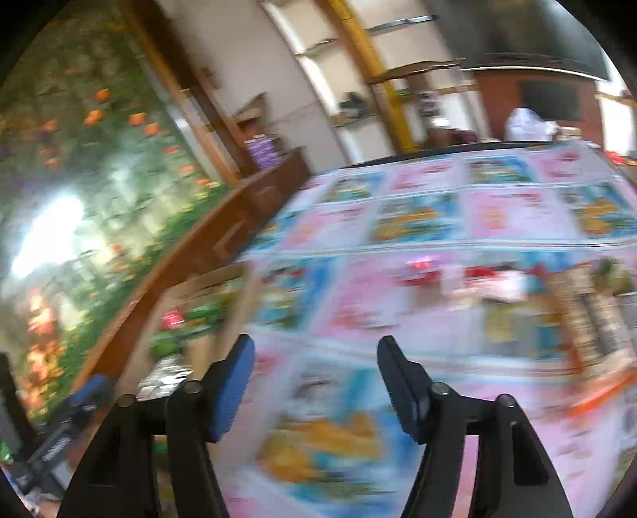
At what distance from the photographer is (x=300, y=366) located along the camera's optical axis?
0.225 m

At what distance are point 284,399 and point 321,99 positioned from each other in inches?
57.10

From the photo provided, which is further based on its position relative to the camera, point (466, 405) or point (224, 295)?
point (224, 295)

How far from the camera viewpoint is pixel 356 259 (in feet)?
1.010

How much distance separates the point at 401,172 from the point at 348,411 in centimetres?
45.6

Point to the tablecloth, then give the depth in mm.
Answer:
(438,239), 264 mm

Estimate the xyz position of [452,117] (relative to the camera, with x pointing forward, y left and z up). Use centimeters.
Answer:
(105.2, -81.3, 93.3)

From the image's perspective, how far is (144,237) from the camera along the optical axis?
93.7 centimetres

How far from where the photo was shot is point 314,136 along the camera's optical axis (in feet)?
5.010

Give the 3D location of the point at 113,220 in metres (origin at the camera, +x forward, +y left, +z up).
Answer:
(0.805, 0.908, 0.245)

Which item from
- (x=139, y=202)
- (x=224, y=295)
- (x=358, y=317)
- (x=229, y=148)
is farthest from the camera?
(x=229, y=148)

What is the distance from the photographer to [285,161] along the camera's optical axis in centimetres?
145.9

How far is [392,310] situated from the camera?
225mm

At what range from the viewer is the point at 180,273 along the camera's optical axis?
3.325 feet

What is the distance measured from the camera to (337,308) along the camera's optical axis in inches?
10.32

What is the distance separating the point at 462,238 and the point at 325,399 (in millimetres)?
228

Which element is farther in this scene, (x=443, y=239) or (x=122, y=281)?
(x=122, y=281)

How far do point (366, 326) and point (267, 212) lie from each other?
1.379 metres
